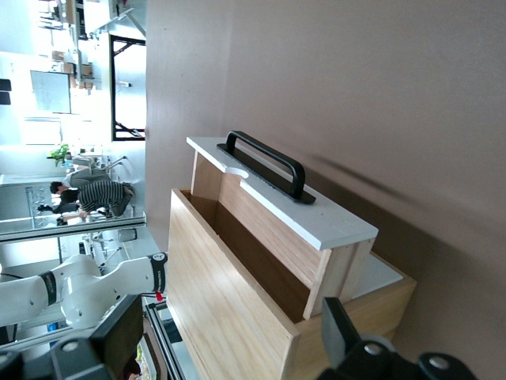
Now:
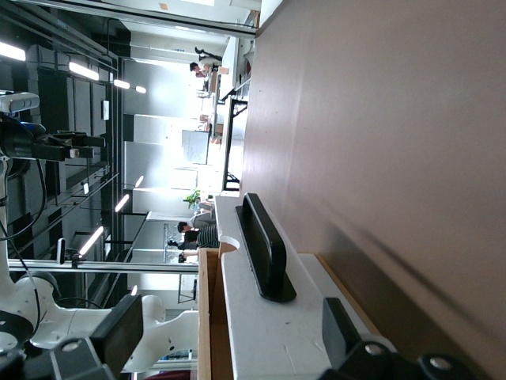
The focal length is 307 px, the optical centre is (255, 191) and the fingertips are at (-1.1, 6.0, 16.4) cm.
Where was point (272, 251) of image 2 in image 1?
[295, 169]
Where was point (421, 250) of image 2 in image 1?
[370, 162]
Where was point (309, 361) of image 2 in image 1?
[349, 229]
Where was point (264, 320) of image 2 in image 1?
[308, 214]
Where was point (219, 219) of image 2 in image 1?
[212, 156]
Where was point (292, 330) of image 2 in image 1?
[327, 217]
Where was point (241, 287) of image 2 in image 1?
[277, 199]
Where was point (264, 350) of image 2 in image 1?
[322, 228]
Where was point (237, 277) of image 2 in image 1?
[267, 193]
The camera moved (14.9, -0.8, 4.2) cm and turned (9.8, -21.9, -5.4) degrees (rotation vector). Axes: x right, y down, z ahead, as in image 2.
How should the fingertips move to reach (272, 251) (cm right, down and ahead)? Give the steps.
Match in image 1: (295, 169)
Lens distortion: small
Without the rotation = (295, 169) rotated by (-9.8, 21.9, 5.4) degrees = (428, 233)
Disparity in x = 428 − 272 = 156 px
Pixels from centre = 428 − 255 = 173 px
Depth = (focal length × move right − pixels from centre × move ahead) / disparity = (307 × 14.9 − 173 × 4.2) / 156 = (4574.3 − 726.6) / 156 = 3847.7 / 156 = 24.7 cm
Right of the camera = (x − centre x) × depth / focal length = (272 − 255) × 24.7 / 307 = 1.4 cm
Down from the camera = (y − centre y) × depth / focal length = (251 − 191) × 24.7 / 307 = 4.8 cm
Offset = (right, down, depth) − fingertips = (1.4, 4.8, 24.7) − (-1.1, 6.0, 16.4) = (2.5, -1.2, 8.3) cm
Between the fingers? no
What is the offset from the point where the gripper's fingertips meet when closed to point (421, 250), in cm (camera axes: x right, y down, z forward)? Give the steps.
Match in image 1: (370, 162)
Lens distortion: small
Without the rotation = (370, 162) rotated by (-9.8, 21.9, 5.4) degrees = (536, 235)
Disparity in x = 536 − 421 = 115 px
Pixels from centre = 536 − 255 = 281 px
Depth = (focal length × move right − pixels from centre × move ahead) / disparity = (307 × 14.9 − 281 × 4.2) / 115 = (4574.3 − 1180.2) / 115 = 3394.1 / 115 = 29.5 cm
Right of the camera ≈ 16.2 cm
Down from the camera ≈ 5.7 cm
Offset = (right, down, depth) − fingertips = (16.2, 5.7, 29.5) − (-1.1, 6.0, 16.4) = (17.3, -0.3, 13.1) cm
Between the fingers? no
